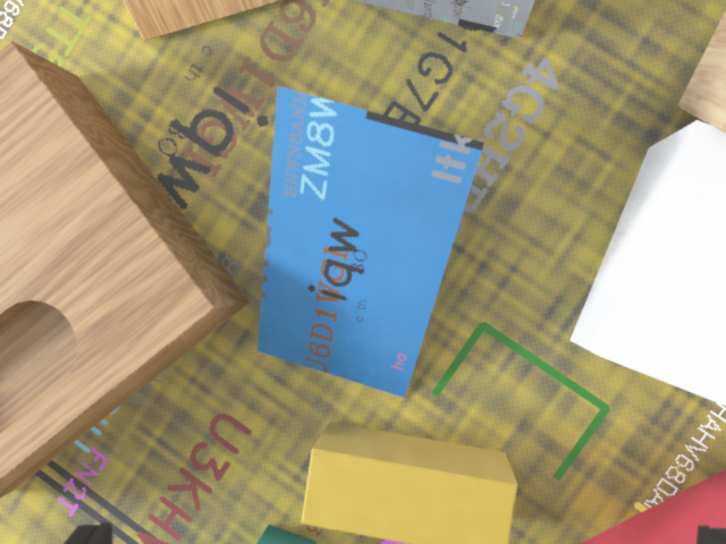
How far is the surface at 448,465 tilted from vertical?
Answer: 0°.
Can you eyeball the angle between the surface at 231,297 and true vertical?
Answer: 0°.
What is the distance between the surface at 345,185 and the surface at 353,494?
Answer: 0.12 m.
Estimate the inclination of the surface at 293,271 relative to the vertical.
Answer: 51°.
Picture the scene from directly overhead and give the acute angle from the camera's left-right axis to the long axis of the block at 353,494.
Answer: 8°.
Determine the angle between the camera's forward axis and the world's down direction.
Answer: 6°.
